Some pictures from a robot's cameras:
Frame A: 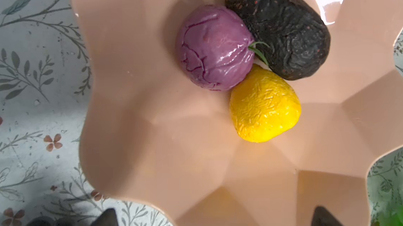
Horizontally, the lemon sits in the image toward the right.
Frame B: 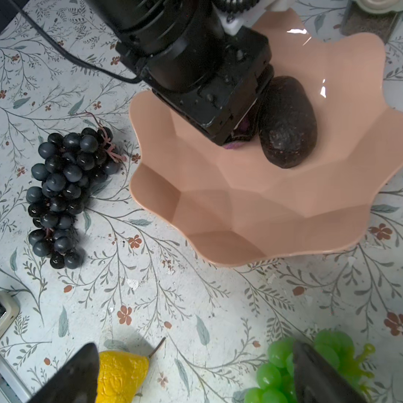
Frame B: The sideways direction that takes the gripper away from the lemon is right.
